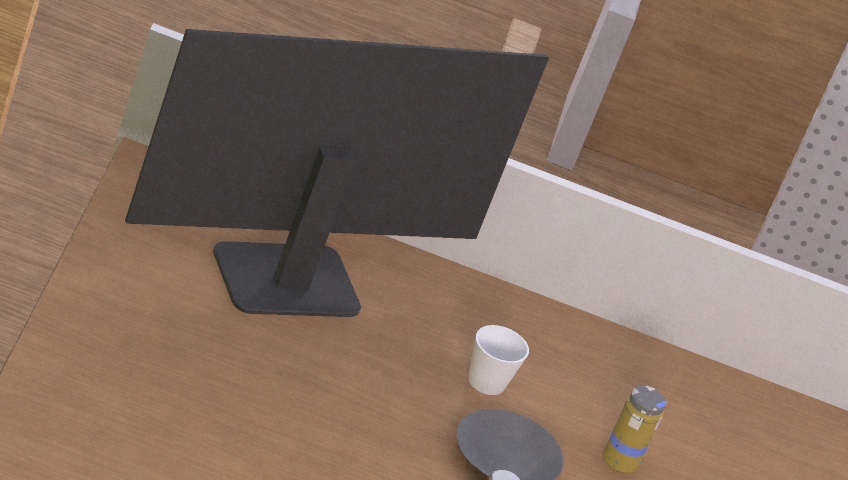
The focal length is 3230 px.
> Depth estimate for the cup at pixel column 496, row 358, please. Report lengths in metres. Leave out the unit.
5.07
> Depth estimate for the monitor at pixel column 327, row 152, please. Report lengths in metres. Leave out the unit.
5.02
> Depth estimate for the jar at pixel column 634, row 429, please. Report lengths in metres. Leave out the unit.
5.02
> Depth estimate for the plate at pixel column 509, row 445, please. Report lengths in metres. Leave out the unit.
5.04
> Depth estimate for the surface at column 496, row 341, please. Report lengths in metres. Leave out the unit.
5.15
> Depth estimate for the surface at column 661, row 401, please. Report lengths in metres. Leave out the unit.
5.02
